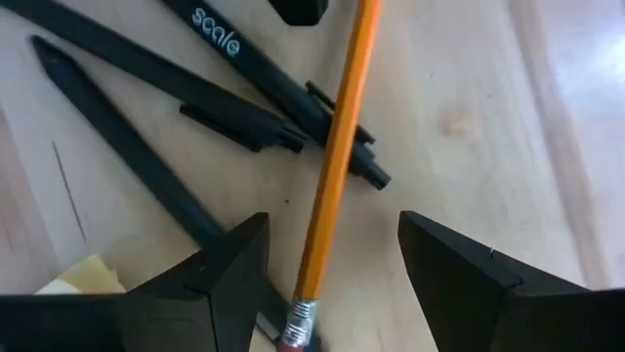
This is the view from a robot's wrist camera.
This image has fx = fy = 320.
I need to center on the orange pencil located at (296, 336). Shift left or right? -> left
